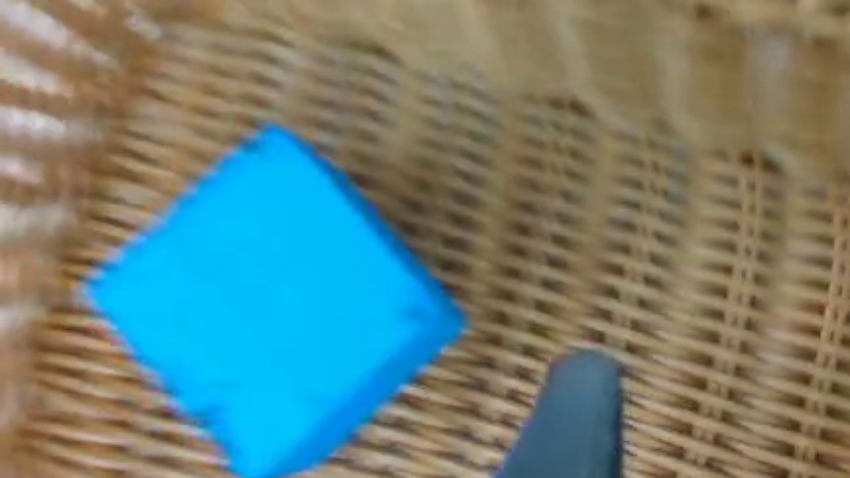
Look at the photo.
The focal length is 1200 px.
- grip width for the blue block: 51 mm
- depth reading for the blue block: 239 mm
